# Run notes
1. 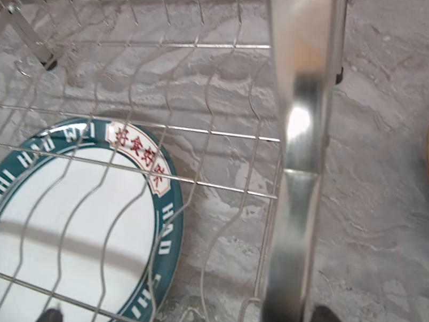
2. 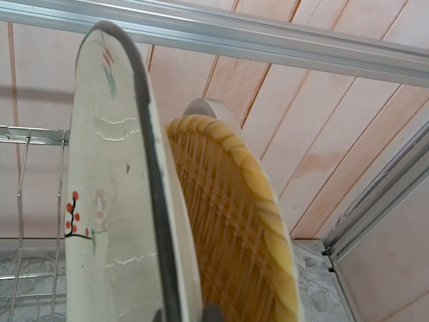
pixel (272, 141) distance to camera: 51.6 cm
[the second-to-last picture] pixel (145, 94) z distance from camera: 34.6 cm
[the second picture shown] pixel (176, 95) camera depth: 42.4 cm
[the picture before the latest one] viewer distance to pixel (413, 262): 23.7 cm
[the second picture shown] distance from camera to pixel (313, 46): 36.5 cm
